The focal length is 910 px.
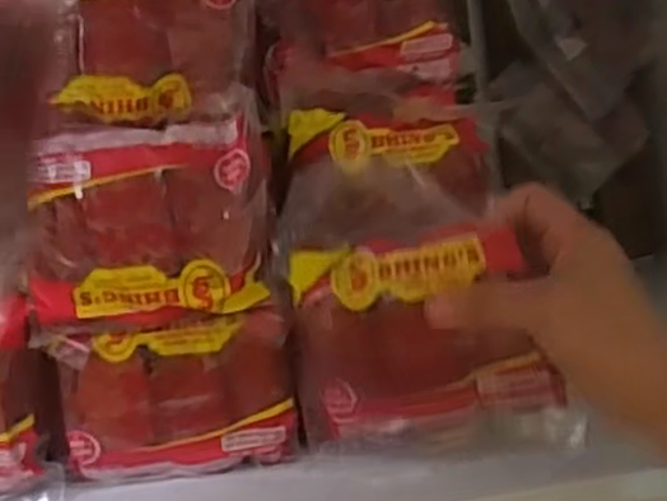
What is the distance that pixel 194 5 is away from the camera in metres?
0.46

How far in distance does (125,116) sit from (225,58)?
0.06 meters

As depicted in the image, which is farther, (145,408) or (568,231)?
(145,408)

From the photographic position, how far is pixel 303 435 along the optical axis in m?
0.49

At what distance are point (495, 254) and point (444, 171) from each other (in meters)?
0.09

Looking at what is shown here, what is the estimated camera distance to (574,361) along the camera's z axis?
408 mm

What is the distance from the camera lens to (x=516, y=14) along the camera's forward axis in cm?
79.2

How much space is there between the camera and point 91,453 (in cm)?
47.5

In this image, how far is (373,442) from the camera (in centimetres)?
47.3

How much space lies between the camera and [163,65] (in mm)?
463

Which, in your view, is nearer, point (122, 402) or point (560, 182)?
point (122, 402)

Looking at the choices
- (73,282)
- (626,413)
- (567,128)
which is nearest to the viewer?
(626,413)

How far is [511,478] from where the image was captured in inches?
18.16

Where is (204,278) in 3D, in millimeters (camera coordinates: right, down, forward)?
(-64, 14, 447)

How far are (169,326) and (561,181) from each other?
48.3cm

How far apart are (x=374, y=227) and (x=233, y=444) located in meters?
0.14

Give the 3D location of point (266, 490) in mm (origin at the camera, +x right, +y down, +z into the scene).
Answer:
(-34, 122, 470)

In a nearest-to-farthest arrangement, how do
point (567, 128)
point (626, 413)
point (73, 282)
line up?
point (626, 413) → point (73, 282) → point (567, 128)

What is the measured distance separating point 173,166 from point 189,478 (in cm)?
16.3

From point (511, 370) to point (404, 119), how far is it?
161 millimetres

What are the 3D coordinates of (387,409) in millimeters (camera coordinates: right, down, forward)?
(27, 80, 464)

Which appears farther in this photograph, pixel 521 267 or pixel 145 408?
pixel 145 408

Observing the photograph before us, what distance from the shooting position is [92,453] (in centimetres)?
47.5
